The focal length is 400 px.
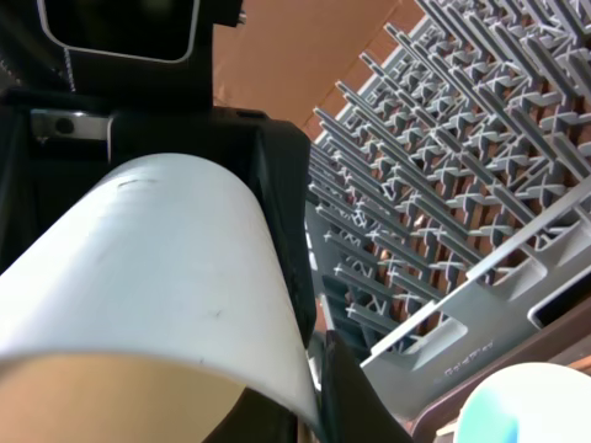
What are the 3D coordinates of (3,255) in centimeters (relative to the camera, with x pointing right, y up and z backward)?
(-7.1, -0.8, -9.7)

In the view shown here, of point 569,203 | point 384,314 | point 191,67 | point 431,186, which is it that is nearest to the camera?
point 191,67

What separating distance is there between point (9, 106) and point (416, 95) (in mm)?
517

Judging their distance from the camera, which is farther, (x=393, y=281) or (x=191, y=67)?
(x=393, y=281)

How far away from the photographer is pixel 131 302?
0.066 m

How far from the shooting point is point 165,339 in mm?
60

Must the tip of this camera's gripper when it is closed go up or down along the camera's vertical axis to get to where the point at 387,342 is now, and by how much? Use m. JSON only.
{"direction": "down", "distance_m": 0.057}

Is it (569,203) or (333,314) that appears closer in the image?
(569,203)

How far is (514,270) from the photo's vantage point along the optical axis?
273mm

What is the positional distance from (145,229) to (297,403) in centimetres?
4.8

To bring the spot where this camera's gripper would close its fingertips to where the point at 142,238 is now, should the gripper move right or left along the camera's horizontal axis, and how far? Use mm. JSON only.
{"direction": "left", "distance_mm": 33}

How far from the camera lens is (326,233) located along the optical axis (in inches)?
21.22

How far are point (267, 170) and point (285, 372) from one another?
8.0cm

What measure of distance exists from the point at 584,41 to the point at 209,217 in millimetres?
448

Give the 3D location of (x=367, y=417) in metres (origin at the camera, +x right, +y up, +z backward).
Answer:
(0.011, -0.031, -0.062)

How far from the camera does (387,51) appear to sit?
62.2cm

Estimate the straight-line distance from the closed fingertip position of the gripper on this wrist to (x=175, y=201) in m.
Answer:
0.050

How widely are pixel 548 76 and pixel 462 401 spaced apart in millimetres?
310

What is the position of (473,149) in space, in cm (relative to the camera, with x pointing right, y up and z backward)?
(19.6, 7.9, -43.5)

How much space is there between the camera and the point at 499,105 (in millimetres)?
418

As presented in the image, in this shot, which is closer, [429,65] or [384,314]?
[384,314]

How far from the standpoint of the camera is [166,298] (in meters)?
0.068

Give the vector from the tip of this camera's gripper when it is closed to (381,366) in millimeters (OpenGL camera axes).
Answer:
(66, -79, -217)

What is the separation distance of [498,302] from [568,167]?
0.141 m

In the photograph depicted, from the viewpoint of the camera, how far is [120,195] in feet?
0.322

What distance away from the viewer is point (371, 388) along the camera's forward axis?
2.79 inches

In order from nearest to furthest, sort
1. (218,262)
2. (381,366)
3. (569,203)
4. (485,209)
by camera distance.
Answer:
1. (218,262)
2. (569,203)
3. (381,366)
4. (485,209)
